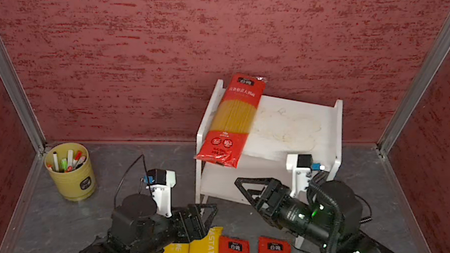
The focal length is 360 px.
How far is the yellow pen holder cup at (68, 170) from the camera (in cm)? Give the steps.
Edges: (66, 142), (70, 198)
Real size ≈ 16.0 cm
Size in pixels = √((70 − 66)² + (198 − 142)²) = 56 px
Depth = focal length × real size ÷ size in pixels = 360 × 16.0 ÷ 56 = 102.9 cm
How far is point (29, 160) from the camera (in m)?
1.209
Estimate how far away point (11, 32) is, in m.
0.956
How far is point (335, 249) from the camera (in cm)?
57.5
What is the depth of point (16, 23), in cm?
93.8
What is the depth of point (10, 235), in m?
1.062
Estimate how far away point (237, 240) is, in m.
0.981
